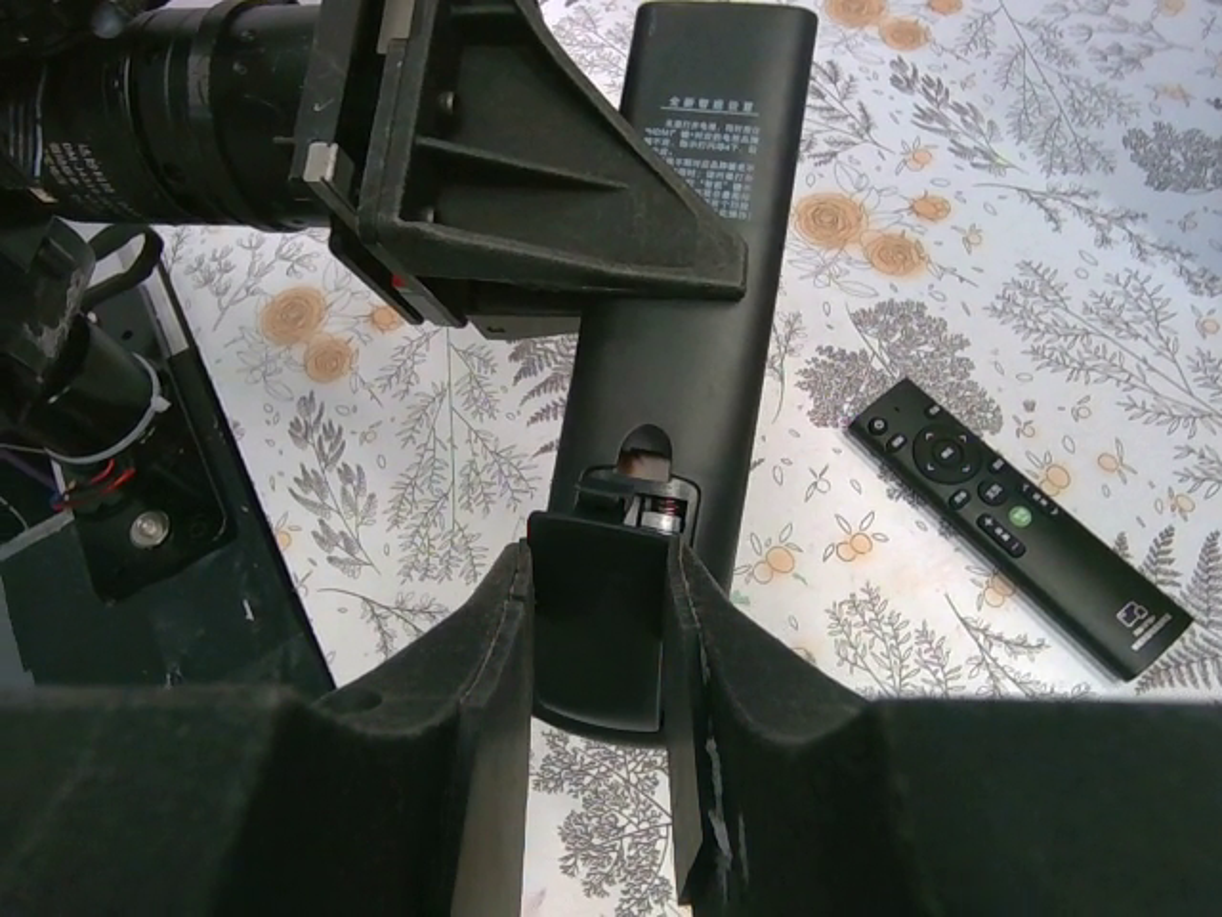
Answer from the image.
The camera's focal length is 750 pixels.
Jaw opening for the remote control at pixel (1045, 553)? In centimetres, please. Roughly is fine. The width across the remote control at pixel (1045, 553) works out to 4 cm.
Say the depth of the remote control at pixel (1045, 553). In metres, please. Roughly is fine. The depth of the remote control at pixel (1045, 553) is 0.31 m.
